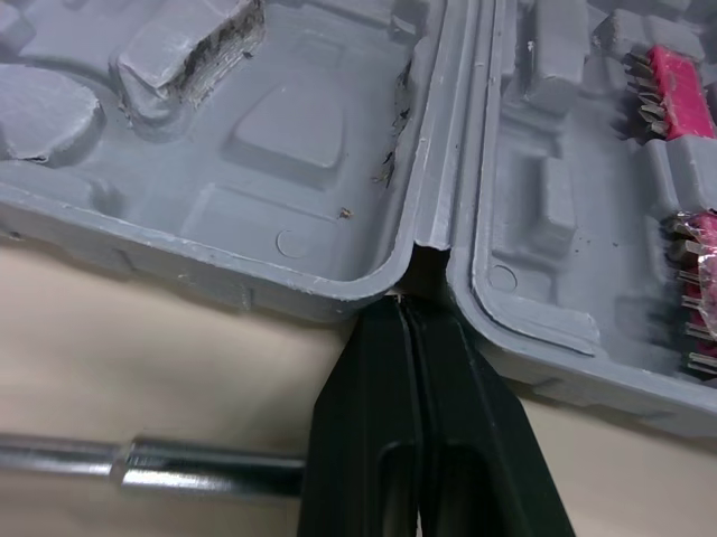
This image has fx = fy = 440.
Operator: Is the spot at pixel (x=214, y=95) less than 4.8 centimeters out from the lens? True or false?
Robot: False.
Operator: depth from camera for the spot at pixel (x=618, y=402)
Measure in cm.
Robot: 8.6 centimeters.
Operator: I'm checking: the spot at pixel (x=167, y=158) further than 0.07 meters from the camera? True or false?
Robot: True.
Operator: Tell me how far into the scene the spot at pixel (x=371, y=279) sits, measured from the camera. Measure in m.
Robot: 0.078 meters.
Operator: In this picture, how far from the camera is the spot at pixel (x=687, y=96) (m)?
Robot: 0.137 meters.
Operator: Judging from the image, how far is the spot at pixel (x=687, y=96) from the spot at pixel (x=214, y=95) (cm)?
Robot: 14.2 centimeters.
